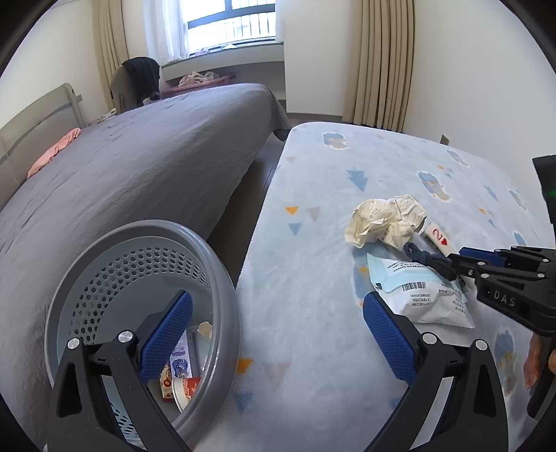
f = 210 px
**Question:** Estimate the true distance between the grey perforated bin located at (222,278) and the grey cover located at (122,167). (Unit: m) Number only.
**Answer:** 0.37

**Question:** How far from the crumpled paper wad located at (385,222) is the surface at (260,356) (m)? Number only.
**Answer:** 0.16

**Question:** Kindly provide the distance between the surface at (357,297) and the surface at (342,329). (Unit: m) Number only.
**Answer:** 0.03

**Question:** What is the depth value of the crumpled paper wad located at (385,222) (m)? Number only.
**Answer:** 0.19

**Question:** If you stretched a string from the surface at (334,126) straight to the surface at (210,372), how long would it be (m)? Number only.
**Answer:** 0.53

**Question:** How far does the grey perforated bin located at (222,278) lie from the point of view of this shot (m)? Number only.
**Answer:** 0.17

**Question:** Checking: how far is the grey cover located at (122,167) from my camera right now (m)? Number only.
**Answer:** 0.34

**Question:** Check the photo: how much farther is the surface at (357,297) than the surface at (314,357) (m)? Number only.
**Answer:** 0.03

